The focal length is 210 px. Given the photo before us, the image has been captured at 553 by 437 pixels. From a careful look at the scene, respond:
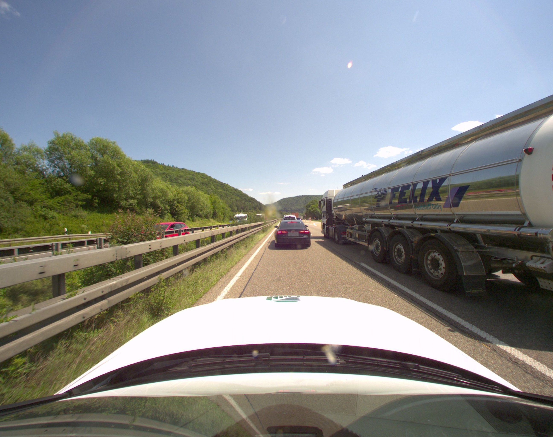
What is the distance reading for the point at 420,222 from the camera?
19.1 ft

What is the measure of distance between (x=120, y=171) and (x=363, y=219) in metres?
34.3

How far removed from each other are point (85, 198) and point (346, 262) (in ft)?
112

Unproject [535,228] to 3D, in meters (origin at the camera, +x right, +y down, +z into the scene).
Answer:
(3.38, 0.15, 2.74)

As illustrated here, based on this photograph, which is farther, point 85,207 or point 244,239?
point 85,207

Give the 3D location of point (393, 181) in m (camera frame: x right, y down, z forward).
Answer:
(3.44, -1.07, 6.32)

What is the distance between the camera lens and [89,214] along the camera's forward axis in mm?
27303

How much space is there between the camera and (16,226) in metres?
8.52

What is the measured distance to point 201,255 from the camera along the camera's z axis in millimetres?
5704

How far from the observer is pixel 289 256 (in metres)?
8.17

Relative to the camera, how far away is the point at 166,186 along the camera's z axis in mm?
48363

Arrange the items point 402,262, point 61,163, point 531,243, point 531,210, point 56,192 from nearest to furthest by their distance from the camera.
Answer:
point 531,210, point 531,243, point 402,262, point 56,192, point 61,163

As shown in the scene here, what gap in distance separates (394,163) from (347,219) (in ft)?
17.6

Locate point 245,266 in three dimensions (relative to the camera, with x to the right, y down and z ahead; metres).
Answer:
(-1.14, 1.58, 6.76)

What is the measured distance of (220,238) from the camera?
31.8ft

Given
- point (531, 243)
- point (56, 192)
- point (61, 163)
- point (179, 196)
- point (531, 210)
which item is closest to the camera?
point (531, 210)

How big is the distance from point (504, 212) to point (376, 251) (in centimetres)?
394

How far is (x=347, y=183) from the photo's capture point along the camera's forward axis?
12.2 metres

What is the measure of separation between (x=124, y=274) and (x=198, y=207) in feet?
189

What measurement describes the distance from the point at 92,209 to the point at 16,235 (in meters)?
25.8

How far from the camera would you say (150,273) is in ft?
11.2

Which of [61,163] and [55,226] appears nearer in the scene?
[55,226]

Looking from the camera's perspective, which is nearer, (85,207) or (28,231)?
(28,231)
